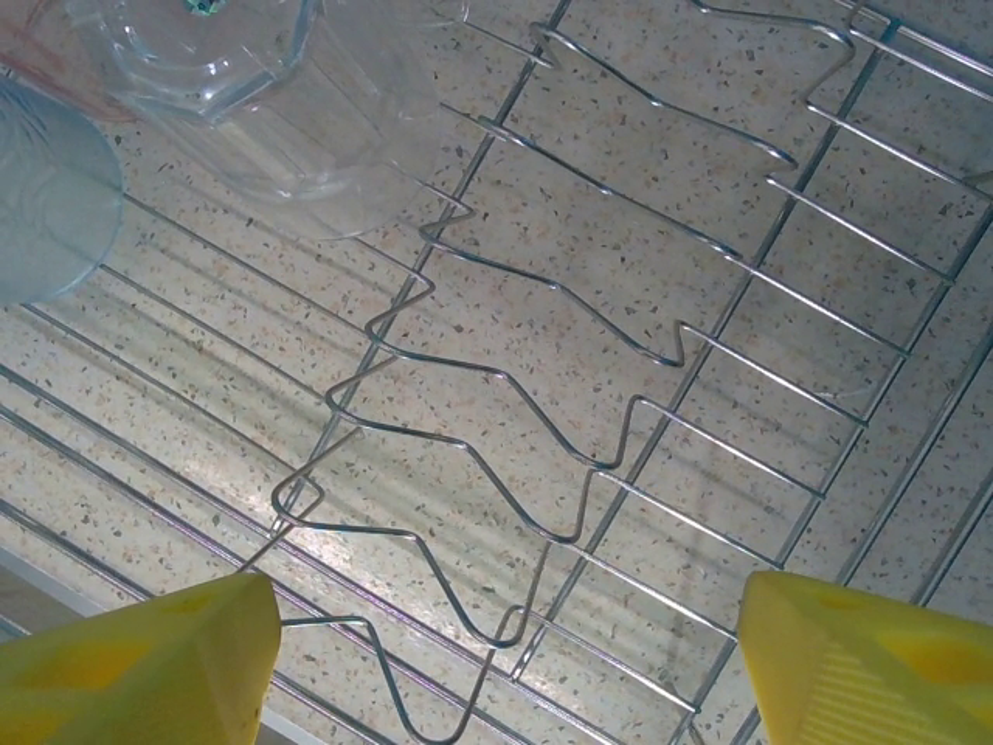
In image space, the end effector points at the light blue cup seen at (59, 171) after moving up.
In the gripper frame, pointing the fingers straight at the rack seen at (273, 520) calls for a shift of 101 mm left and 101 mm down.
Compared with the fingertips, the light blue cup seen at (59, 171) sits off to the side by 157 mm left.
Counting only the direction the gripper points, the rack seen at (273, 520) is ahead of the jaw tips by 142 mm.
